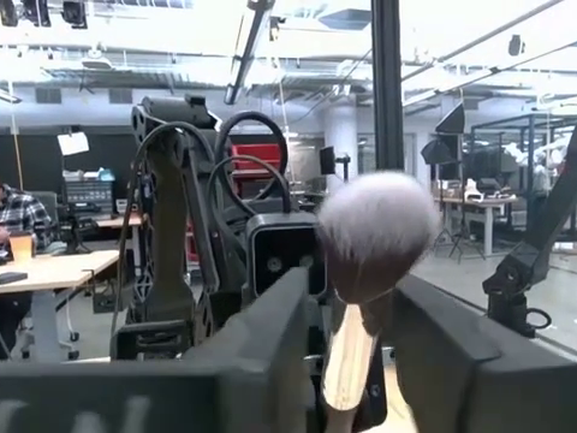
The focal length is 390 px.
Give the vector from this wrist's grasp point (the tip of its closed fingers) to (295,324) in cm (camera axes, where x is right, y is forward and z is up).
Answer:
(-1.5, -2.7, -0.3)

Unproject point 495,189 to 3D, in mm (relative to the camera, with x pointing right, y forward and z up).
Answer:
(2531, 4592, 332)

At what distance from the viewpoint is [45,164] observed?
3.986 m

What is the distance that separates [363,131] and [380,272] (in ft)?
15.433

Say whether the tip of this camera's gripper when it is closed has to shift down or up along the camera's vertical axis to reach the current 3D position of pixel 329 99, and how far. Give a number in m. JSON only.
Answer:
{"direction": "up", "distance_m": 1.432}

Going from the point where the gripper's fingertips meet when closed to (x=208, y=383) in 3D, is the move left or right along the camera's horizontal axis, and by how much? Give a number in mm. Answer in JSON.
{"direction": "left", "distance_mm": 24}

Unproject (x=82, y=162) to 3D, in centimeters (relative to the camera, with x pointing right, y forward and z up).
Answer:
(-209.5, 408.5, 54.6)

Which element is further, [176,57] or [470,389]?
[176,57]

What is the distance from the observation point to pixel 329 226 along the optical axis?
0.078 meters

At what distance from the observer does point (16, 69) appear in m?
4.287

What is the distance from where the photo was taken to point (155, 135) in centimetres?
39.5

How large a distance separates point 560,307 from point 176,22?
4.557m

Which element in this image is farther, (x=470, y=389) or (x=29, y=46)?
(x=29, y=46)

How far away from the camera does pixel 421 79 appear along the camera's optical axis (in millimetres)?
4843

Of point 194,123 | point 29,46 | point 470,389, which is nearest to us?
point 470,389

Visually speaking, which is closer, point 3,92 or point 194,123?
point 194,123

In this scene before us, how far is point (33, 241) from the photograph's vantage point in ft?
6.671

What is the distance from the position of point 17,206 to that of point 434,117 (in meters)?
4.388

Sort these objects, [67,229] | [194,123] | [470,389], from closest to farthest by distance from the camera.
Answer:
[470,389] < [194,123] < [67,229]

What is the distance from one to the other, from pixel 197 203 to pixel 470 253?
16.076 feet

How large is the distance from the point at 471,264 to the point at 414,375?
189.99 inches

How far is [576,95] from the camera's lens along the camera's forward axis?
4579mm

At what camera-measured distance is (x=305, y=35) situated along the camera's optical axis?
4507 millimetres

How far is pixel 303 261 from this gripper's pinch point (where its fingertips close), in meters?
0.123

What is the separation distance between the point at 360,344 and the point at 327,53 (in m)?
4.889

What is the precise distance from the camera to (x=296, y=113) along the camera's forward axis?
4.719 metres

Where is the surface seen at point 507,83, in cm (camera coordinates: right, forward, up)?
(275.9, 472.0, 167.3)
